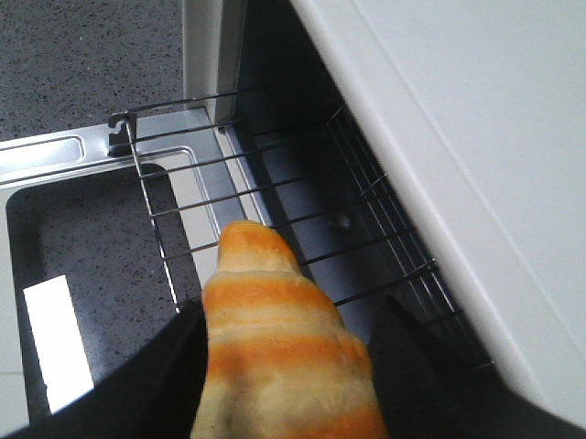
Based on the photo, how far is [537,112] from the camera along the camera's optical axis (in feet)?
0.355

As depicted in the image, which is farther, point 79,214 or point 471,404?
point 79,214

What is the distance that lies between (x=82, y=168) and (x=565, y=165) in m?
0.242

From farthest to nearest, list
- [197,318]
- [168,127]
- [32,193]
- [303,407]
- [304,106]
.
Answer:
[304,106] > [168,127] > [32,193] > [303,407] > [197,318]

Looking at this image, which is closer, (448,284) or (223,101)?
(448,284)

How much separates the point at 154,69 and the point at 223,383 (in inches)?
11.68

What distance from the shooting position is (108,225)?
0.283 meters

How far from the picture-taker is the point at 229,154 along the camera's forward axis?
10.97 inches

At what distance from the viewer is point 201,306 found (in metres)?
0.107

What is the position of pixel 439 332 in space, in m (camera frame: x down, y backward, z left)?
(0.072, -0.264, -0.084)

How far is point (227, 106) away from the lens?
273 mm

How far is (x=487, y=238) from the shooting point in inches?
3.46

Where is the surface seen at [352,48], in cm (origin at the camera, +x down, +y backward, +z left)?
(-3.9, -10.8, -1.3)

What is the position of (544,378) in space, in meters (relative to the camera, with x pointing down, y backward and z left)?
(0.028, -0.076, -0.042)

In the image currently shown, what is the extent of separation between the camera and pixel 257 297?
0.152 metres

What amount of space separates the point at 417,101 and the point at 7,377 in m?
0.213

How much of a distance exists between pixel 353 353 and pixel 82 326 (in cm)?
17.6

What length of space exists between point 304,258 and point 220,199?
0.062m

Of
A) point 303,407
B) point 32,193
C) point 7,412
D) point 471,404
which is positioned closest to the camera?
point 471,404

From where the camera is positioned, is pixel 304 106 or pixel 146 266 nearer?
pixel 146 266

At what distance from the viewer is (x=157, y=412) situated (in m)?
0.073

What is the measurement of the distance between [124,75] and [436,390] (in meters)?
0.341

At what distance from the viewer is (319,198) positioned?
0.300 m
